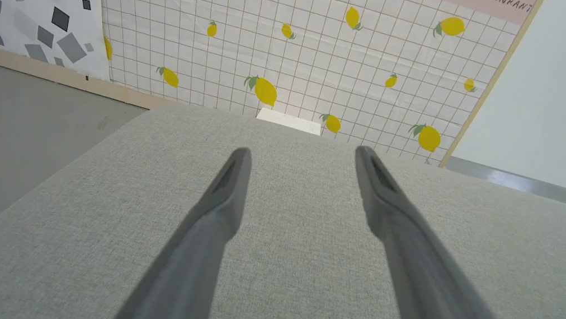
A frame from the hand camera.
pixel <452, 288> or pixel <359, 53> nearer to camera
Reply in plain English.
Answer: Between pixel <359, 53> and pixel <452, 288>, the nearer to the camera turns out to be pixel <452, 288>.
From this vantage point, how far off is pixel <16, 148> (millimetres)? Reply in plain English.
Answer: The scene depth at pixel <16, 148> is 775 millimeters.
How far away from the viewer does pixel <441, 93> sit (millimetres)? Reply in plain English.
Answer: The distance from the camera to pixel <441, 93> comes out to 830 millimeters.
Tell me the distance between the camera and pixel <538, 280>. In millimetres, please. Reply in plain English.
Answer: The scene depth at pixel <538, 280> is 275 millimeters.
the depth at pixel <131, 199> (millimetres)? Reply in plain English.
Answer: The estimated depth of pixel <131, 199> from the camera is 270 millimeters.
Could you work out the distance between pixel <69, 310> and pixel <359, 53> (millimetres)? Reply in plain English.
Answer: The estimated distance from pixel <359, 53> to pixel <69, 310> is 841 millimeters.
Please report the distance between the lens and pixel <69, 310>. In millimetres, please. Reply in plain English.
Answer: In camera coordinates, pixel <69, 310> has a depth of 187 millimeters.
